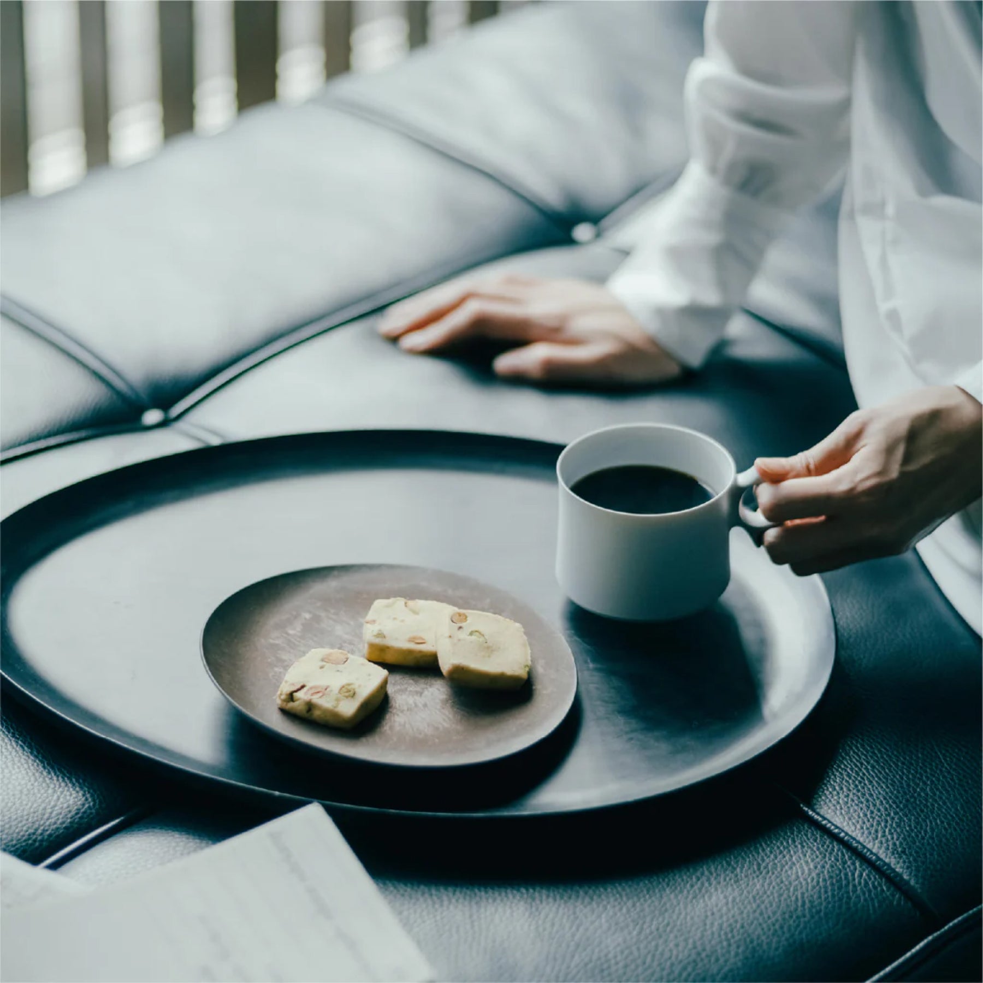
Hey, how wide's the white ceramic mug? Answer: 4.0 in
Give me the longest visible dimension of the small dark plate. Answer: 6.7 in
Tell me the distance between the camera and the small dark plate. Answer: 33.9 in
Please compute the straight-line distance between the small dark plate at pixel (x=411, y=694) and the white ceramic mug at pixel (x=651, y=542). Answer: 5.3 in
